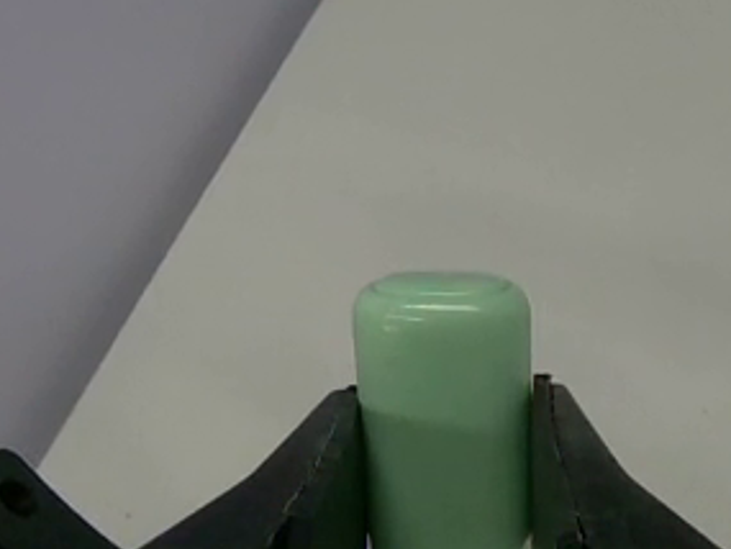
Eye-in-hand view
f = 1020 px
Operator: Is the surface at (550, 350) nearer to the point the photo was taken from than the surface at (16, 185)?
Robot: yes
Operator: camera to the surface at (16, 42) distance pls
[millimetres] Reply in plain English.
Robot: The depth of the surface at (16, 42) is 570 mm.
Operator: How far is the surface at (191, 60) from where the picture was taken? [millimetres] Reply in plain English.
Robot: As far as I can tell, the surface at (191, 60) is 628 mm from the camera.
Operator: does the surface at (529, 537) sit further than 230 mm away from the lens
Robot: no
